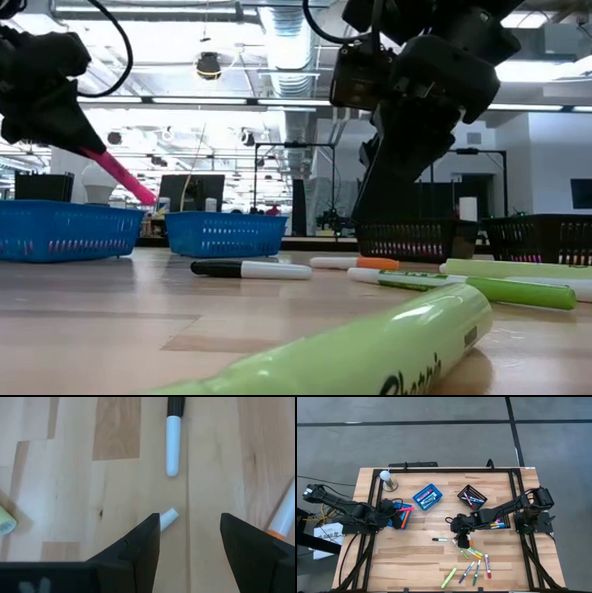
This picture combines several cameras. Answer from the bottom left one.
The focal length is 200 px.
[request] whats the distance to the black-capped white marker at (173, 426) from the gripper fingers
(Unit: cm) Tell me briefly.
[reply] Measured from the fingertips, the black-capped white marker at (173, 426) is 8.7 cm away.
